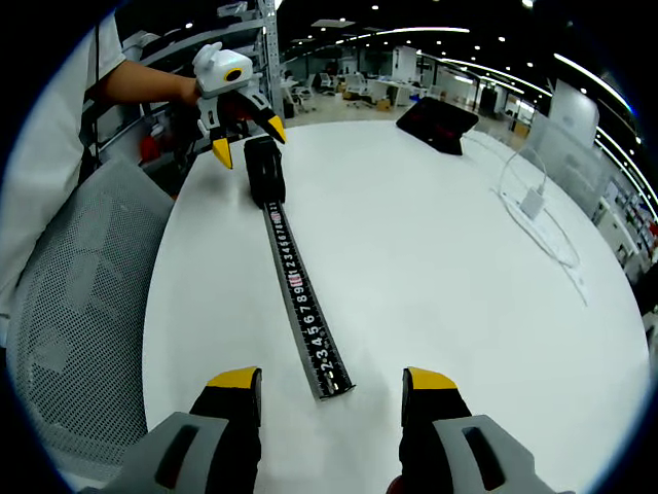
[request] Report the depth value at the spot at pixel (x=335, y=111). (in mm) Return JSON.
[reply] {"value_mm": 3088}
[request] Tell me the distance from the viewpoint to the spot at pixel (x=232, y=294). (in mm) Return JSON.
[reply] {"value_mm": 193}
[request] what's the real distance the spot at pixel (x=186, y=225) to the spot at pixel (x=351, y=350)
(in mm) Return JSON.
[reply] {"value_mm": 278}
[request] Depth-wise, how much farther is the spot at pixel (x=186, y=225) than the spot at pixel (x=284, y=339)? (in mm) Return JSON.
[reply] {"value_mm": 98}
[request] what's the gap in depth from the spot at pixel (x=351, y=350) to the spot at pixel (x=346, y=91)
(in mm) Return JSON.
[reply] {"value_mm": 3534}
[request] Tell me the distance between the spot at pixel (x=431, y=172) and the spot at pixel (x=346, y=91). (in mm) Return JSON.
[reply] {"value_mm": 4888}
